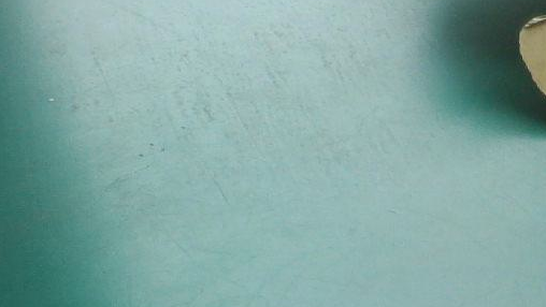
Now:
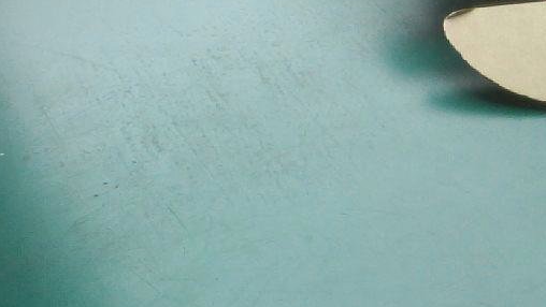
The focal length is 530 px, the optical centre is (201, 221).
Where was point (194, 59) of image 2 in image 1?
[255, 32]
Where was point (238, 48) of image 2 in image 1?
[302, 28]
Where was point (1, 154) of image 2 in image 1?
[50, 99]
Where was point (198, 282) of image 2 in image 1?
[234, 257]
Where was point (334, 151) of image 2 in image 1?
[389, 147]
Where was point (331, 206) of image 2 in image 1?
[379, 202]
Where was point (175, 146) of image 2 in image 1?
[227, 118]
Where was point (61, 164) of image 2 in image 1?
[110, 119]
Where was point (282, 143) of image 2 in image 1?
[336, 130]
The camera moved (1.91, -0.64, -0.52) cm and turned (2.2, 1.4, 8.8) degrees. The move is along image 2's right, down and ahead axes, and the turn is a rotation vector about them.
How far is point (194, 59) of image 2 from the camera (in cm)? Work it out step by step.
Match in image 1: (255, 32)
Lens distortion: small
Corrected for the turn = (255, 32) rotated by (-2.2, -1.4, -8.8) degrees = (214, 50)
Shift in x = 214 - 194 = 20 px
Pixels from centre = 214 - 201 = 13 px
Depth = (focal length · move right - pixels from centre · move ahead) / shift = (530 · 1.91 - 13 · (-0.52)) / 20 = (1012.3 - (-6.76)) / 20 = 1019.06 / 20 = 51.0 cm
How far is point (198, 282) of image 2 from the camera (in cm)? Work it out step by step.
Match in image 1: (234, 257)
Lens distortion: small
Corrected for the turn = (234, 257) rotated by (-2.2, -1.4, -8.8) degrees = (228, 273)
Shift in x = 228 - 198 = 30 px
Pixels from centre = 228 - 201 = 27 px
Depth = (focal length · move right - pixels from centre · move ahead) / shift = (530 · 1.91 - 27 · (-0.52)) / 30 = (1012.3 - (-14.04)) / 30 = 1026.34 / 30 = 34.2 cm
